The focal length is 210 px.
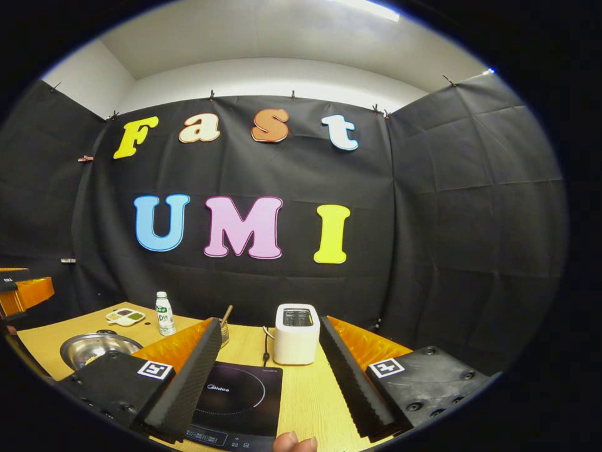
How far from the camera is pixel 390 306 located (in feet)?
3.166

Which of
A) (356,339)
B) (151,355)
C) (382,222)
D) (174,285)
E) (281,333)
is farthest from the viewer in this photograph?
(382,222)

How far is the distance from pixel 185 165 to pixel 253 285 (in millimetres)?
811

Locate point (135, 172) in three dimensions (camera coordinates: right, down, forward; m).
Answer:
(-0.949, -0.370, 0.856)

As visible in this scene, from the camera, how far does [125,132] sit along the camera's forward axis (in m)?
0.867

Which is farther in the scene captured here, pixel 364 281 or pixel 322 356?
pixel 364 281

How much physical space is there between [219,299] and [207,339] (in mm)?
924

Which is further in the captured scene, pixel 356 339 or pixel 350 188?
pixel 350 188

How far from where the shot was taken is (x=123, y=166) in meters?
0.842

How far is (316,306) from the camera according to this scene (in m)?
0.955

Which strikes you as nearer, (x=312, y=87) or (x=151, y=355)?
(x=151, y=355)

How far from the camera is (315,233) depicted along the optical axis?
99.4 cm

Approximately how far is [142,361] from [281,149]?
1.126 m

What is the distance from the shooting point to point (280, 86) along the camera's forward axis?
1.185m

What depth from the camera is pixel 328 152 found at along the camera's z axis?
1070mm

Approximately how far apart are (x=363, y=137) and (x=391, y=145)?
21.2 cm

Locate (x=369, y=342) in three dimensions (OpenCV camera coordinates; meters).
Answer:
(0.044, 0.077, 0.098)

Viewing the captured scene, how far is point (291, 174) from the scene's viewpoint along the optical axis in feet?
3.340

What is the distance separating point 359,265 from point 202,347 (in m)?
1.000

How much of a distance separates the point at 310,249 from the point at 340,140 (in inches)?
28.82

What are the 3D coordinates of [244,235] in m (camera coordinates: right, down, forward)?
(-0.268, 0.053, 0.943)

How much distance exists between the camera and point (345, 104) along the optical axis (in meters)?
1.170

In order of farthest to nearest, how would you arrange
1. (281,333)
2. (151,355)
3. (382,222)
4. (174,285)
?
(382,222) → (174,285) → (281,333) → (151,355)
